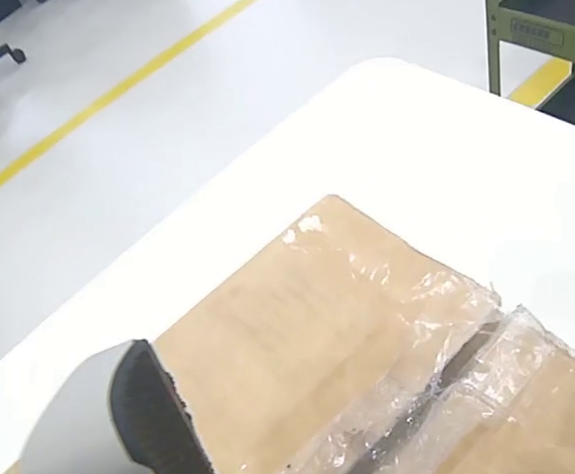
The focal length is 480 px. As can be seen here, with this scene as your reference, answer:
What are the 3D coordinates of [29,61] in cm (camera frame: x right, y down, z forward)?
(-120.1, -80.5, 279.6)

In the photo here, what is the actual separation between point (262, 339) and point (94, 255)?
1534 millimetres

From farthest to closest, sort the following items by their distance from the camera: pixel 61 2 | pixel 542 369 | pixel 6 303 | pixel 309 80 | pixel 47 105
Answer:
pixel 61 2
pixel 47 105
pixel 309 80
pixel 6 303
pixel 542 369

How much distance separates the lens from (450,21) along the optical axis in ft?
6.14

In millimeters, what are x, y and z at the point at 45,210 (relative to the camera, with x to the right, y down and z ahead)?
(-810, -74, 1903)

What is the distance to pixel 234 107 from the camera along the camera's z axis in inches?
76.17

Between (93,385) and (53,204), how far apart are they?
196.1cm

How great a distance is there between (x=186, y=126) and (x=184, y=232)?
4.811 ft

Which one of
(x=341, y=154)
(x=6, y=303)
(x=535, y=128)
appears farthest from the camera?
(x=6, y=303)

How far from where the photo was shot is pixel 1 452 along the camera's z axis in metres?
0.46

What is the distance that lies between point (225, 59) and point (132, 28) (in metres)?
0.72

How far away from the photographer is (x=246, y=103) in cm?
192.7

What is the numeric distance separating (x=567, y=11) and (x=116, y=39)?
7.201 ft

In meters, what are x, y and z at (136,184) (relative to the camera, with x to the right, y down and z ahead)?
(-0.488, -0.160, 1.820)

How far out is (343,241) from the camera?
247mm

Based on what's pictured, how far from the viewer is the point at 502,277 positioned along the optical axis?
0.39 m

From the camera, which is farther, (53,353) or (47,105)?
(47,105)

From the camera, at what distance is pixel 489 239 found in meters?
0.42

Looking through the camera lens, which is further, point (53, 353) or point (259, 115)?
point (259, 115)

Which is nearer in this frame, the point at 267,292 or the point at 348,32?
the point at 267,292

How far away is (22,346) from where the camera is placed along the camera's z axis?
0.53 metres

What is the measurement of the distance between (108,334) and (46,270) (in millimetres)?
1311

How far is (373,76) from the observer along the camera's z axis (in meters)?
0.62
